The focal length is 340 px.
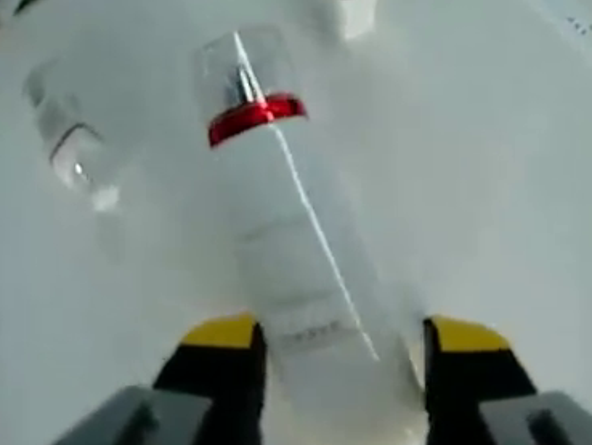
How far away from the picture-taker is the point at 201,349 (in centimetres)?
9.1

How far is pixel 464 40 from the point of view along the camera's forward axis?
146 mm

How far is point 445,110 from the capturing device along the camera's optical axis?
0.140 m

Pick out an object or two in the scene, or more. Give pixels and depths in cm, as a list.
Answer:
- white counter [576,196]: 12.3 cm
- red-collared bottle [296,253]: 10.3 cm

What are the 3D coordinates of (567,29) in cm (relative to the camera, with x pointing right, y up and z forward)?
(17.7, 12.1, 13.9)

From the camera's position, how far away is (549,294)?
0.386 ft

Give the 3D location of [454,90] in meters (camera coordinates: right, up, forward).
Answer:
(0.077, 0.063, 0.141)

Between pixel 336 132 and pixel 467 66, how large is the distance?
0.080m

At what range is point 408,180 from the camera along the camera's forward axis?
0.448 feet

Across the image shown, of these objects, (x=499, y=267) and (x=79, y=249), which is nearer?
(x=499, y=267)

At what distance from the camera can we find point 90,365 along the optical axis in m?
0.140

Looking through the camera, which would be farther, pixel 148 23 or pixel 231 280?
pixel 148 23

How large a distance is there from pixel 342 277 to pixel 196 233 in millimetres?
74

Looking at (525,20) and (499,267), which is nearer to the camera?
(499,267)

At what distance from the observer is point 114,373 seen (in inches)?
5.42

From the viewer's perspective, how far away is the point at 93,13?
0.628ft

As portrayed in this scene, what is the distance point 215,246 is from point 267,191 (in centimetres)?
4.9

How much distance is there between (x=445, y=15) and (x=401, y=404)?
0.193 meters
